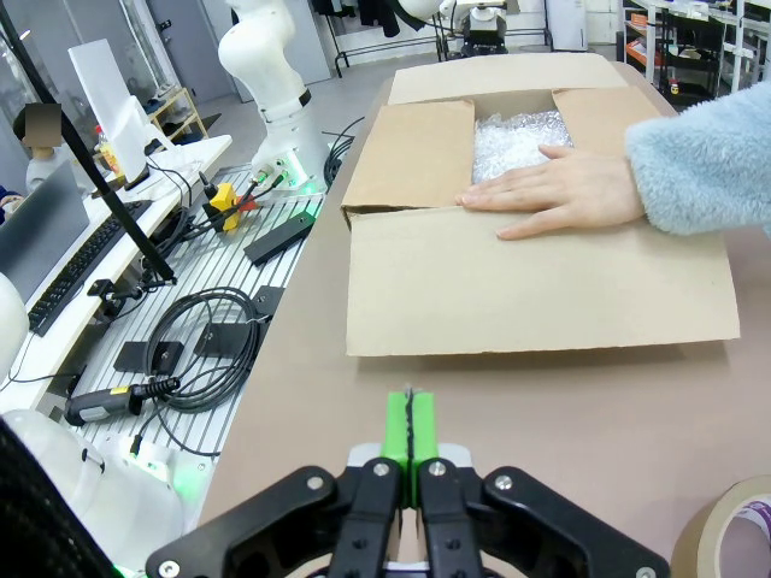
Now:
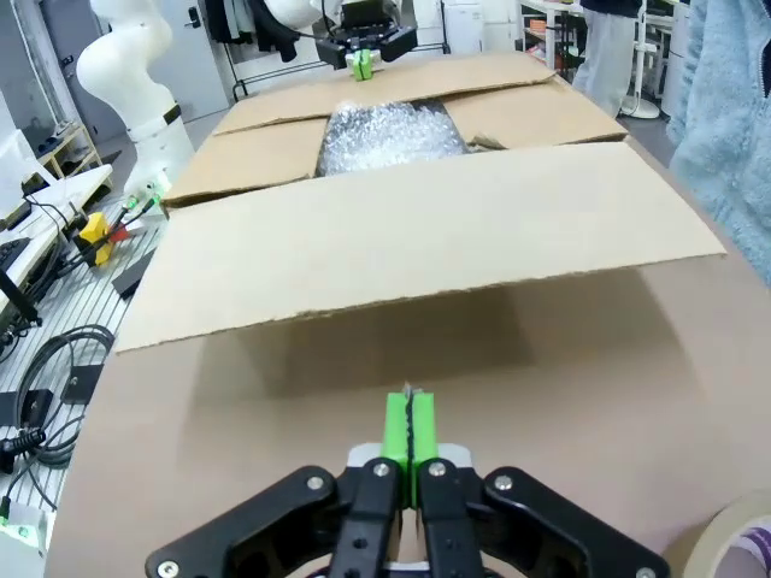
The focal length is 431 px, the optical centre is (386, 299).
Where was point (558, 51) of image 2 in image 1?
[658, 48]
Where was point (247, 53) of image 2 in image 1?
[349, 26]
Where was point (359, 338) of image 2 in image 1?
hidden
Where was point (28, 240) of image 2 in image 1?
[150, 202]
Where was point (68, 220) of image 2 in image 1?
[191, 186]
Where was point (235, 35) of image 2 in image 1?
[338, 9]
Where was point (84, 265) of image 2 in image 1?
[212, 230]
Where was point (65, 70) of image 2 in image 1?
[163, 34]
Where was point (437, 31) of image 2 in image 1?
[539, 16]
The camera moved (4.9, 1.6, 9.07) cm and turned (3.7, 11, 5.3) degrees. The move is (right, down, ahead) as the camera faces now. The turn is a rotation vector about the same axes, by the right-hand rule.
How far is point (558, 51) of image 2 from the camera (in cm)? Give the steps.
Same point in image 1: (658, 48)
Lens distortion: too large to triangulate
Depth by eye ≈ 246.8 cm
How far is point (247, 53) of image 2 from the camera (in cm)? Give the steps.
Same point in image 1: (349, 26)
Lens distortion: too large to triangulate
Depth by eye ≈ 353.1 cm
